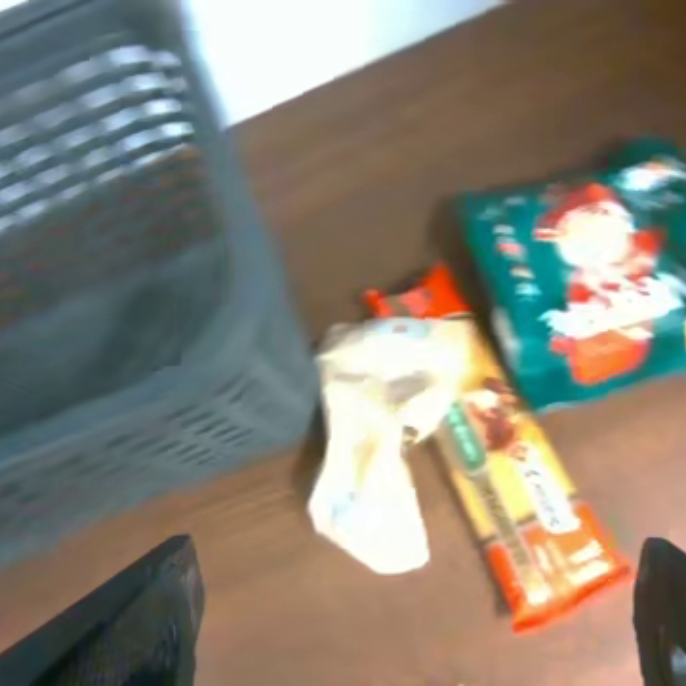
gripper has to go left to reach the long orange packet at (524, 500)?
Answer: No.
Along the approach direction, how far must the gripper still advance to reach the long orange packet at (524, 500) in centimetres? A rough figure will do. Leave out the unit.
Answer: 32
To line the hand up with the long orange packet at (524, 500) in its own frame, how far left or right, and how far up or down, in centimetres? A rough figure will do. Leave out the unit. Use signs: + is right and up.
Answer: (8, -24)
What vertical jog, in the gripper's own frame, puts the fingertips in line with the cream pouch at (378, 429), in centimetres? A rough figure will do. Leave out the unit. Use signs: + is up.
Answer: -20
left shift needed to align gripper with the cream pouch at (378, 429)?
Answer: Yes.
